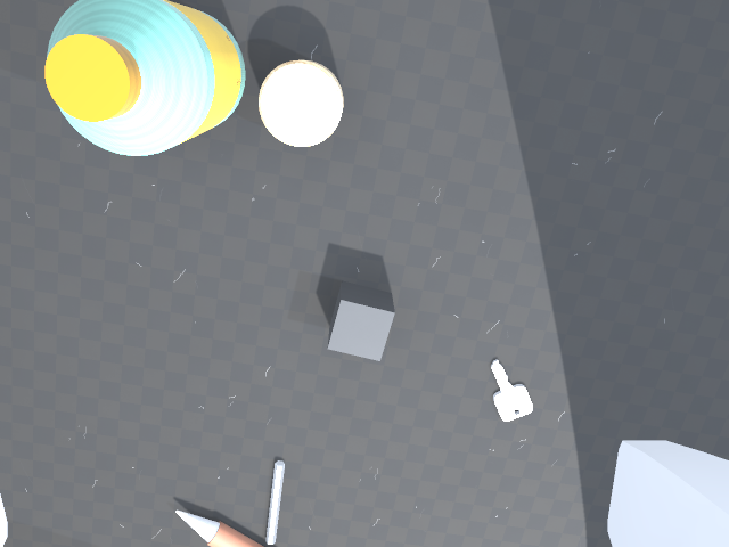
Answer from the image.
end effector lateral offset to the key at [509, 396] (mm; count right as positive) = +109
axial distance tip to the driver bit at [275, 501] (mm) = 284
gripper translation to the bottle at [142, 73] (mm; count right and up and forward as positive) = [-75, +56, +171]
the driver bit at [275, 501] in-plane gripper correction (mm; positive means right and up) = [-54, -238]
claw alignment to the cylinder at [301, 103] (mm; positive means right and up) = [-24, +38]
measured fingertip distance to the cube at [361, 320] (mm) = 273
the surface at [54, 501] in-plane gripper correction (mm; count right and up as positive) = [-213, -241]
